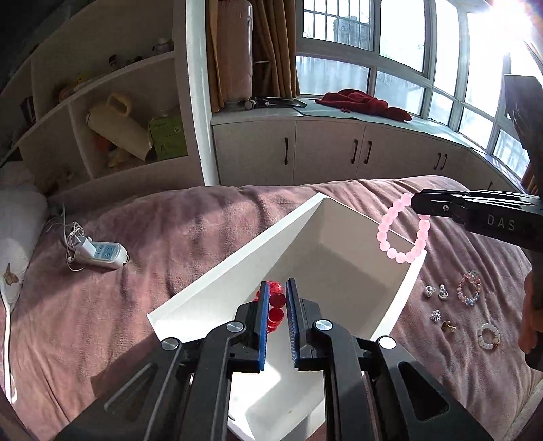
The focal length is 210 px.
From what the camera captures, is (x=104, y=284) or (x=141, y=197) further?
(x=141, y=197)

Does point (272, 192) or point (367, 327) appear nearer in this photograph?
point (367, 327)

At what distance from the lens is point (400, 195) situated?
18.19 inches

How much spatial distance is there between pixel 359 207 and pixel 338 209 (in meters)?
0.163

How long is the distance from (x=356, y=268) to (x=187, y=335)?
0.274 metres

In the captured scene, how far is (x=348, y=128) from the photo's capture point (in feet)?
2.759

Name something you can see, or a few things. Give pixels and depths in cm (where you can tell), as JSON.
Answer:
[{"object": "white bead bracelet", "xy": [489, 336]}, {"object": "white box", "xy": [238, 265], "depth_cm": 22.8}, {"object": "white power strip", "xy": [102, 253], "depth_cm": 33.2}, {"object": "multicoloured bead bracelet", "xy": [469, 289]}, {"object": "red bead bracelet", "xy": [277, 303]}, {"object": "bed", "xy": [136, 305], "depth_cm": 26.8}]

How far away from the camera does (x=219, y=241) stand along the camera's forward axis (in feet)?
1.197

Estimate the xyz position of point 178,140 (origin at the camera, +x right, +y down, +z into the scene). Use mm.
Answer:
(-248, -246, 466)

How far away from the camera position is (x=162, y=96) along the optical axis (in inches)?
15.73

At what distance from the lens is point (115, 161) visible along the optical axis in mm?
495

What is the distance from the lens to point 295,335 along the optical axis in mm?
75

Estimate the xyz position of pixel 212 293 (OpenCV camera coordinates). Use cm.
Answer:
(-6.7, 6.5, 21.7)

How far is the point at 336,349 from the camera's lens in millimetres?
62

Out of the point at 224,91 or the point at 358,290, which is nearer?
the point at 358,290

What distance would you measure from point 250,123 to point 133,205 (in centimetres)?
57.2

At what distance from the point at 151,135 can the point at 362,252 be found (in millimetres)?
566

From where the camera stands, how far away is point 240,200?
0.452m
